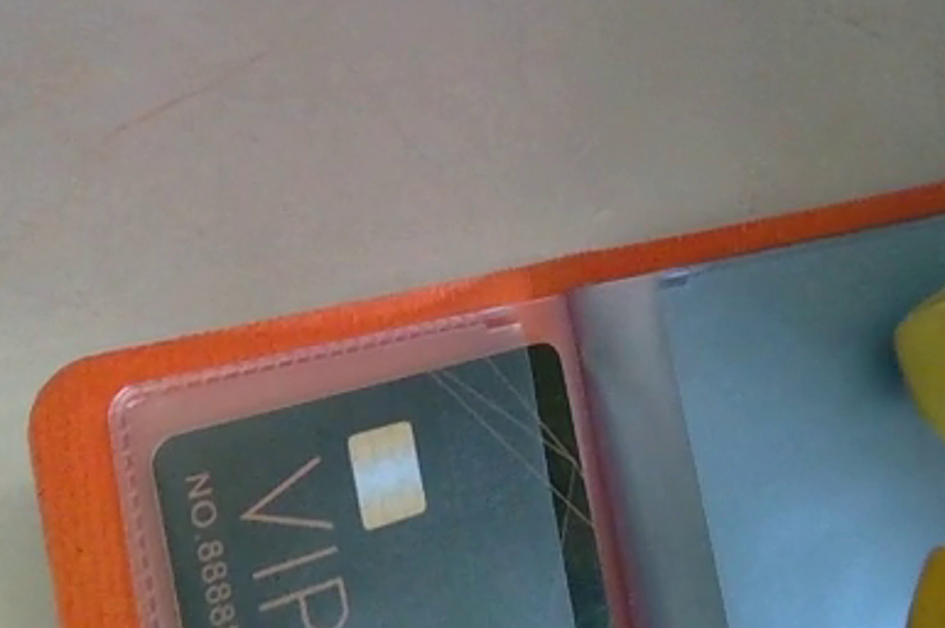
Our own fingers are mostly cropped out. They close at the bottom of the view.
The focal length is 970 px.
the black VIP credit card located at (357, 612) relative offset (hand frame) (centimetres): left: 1, then down: 1, then forward: 1
